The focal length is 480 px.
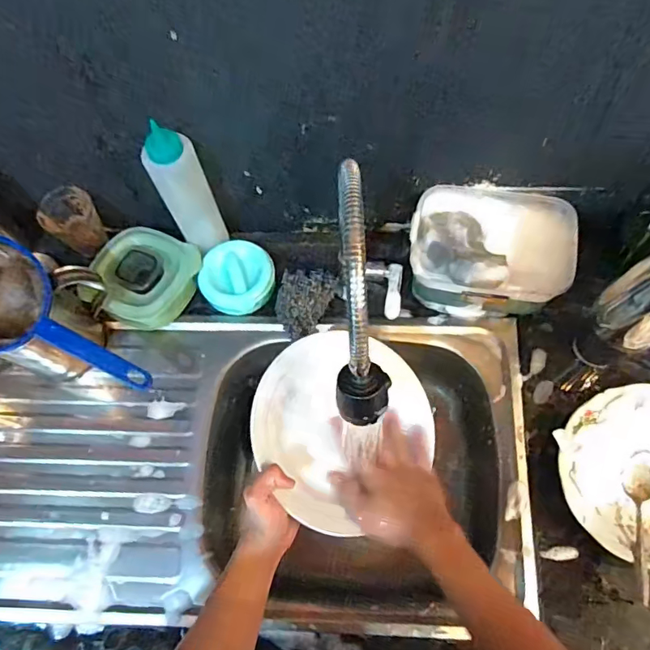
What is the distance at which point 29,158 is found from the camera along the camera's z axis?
25.90 inches

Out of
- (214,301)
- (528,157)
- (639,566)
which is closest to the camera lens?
(639,566)

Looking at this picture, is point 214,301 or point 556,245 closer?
point 556,245

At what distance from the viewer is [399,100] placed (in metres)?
0.61

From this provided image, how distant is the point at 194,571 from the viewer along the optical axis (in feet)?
1.77

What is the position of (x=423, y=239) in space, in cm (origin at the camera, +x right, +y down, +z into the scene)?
(12.6, -10.2, 63.3)

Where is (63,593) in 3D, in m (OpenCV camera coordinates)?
(-0.321, 0.332, 0.553)

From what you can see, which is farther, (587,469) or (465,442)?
(465,442)

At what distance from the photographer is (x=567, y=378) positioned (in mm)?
648

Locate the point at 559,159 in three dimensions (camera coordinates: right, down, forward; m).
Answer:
(0.281, -0.190, 0.606)

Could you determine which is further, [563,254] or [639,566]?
[563,254]

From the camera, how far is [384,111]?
0.61 metres

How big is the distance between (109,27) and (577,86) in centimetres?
48.1

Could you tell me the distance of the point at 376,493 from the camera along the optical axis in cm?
49.8

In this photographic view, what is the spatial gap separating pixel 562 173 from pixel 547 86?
3.89 inches

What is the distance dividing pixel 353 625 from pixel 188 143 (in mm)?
583

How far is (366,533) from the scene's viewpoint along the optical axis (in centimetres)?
48.7

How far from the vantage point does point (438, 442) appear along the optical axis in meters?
0.71

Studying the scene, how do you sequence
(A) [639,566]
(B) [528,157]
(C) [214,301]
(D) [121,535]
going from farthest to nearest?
(C) [214,301]
(B) [528,157]
(D) [121,535]
(A) [639,566]

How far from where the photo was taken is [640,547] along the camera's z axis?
49.1 cm

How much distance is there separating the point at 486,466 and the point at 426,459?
150 millimetres

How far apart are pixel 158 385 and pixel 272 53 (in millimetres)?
404

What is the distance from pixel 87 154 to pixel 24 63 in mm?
101
